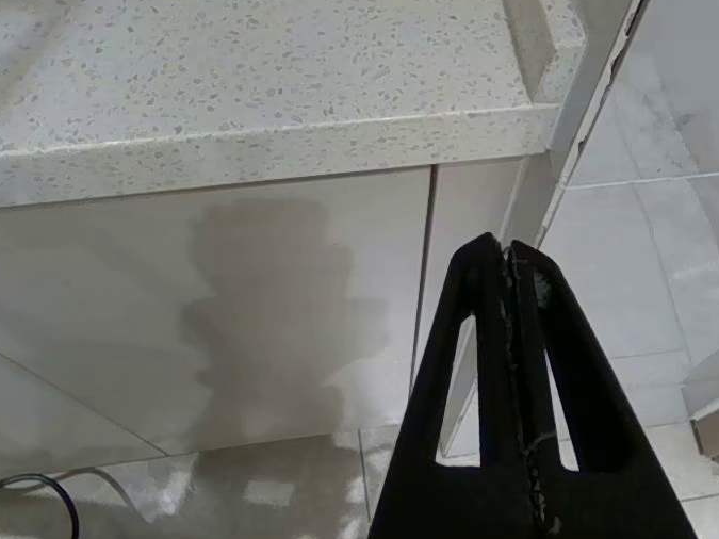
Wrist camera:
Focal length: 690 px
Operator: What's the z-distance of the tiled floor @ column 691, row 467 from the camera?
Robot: Approximately 101.3 cm
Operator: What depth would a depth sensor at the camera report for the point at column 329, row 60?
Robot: Approximately 33.2 cm
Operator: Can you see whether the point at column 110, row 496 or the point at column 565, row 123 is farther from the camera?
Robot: The point at column 110, row 496
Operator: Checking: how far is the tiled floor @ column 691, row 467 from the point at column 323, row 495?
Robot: Approximately 57.7 cm
